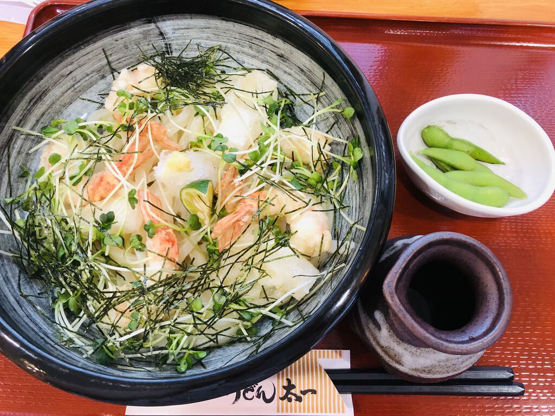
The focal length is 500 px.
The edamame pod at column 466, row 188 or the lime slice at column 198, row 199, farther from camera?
the edamame pod
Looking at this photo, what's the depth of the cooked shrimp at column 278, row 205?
around 11.1 inches
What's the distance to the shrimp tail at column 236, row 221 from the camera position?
around 10.8 inches
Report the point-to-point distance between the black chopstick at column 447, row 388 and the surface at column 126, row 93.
around 10.2 inches
